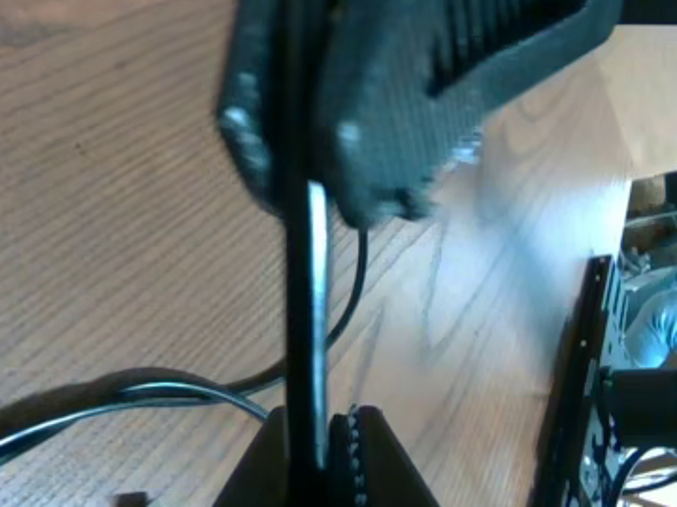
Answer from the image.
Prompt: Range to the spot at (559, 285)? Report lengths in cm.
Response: 57.3 cm

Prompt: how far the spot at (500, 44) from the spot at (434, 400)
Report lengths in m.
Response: 0.309 m

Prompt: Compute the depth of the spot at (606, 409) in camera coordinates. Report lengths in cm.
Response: 49.6 cm

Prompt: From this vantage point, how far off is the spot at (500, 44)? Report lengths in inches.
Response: 2.7 in

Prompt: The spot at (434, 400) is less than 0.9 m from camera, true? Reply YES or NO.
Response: YES

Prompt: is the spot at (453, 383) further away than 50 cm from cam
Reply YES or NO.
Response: NO

